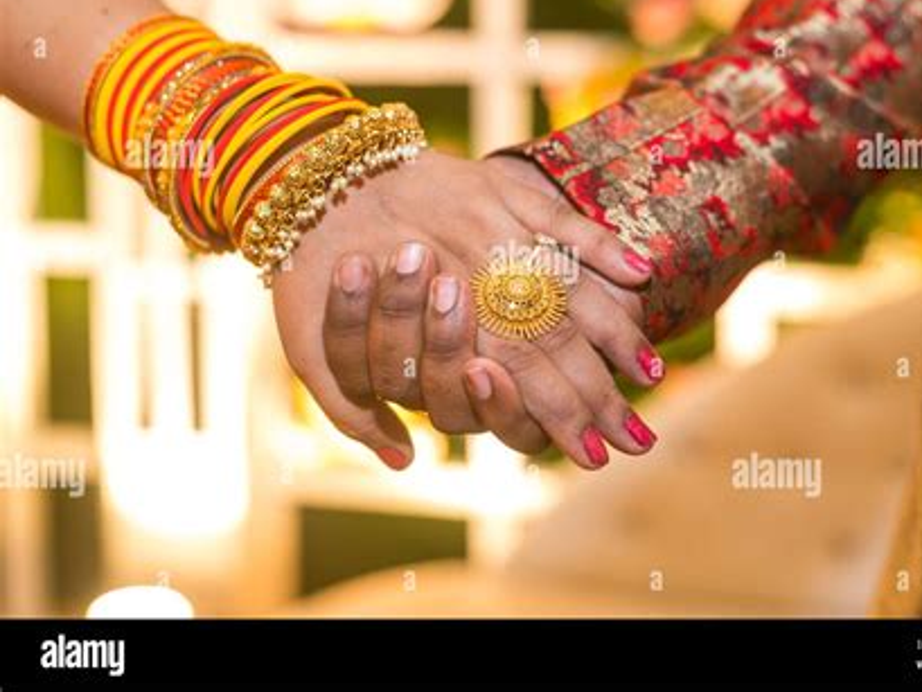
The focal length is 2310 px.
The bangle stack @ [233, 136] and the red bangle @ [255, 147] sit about 1.1 centimeters from each other.
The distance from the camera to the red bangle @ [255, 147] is 92.3 centimeters.
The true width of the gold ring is 4.0 centimeters.
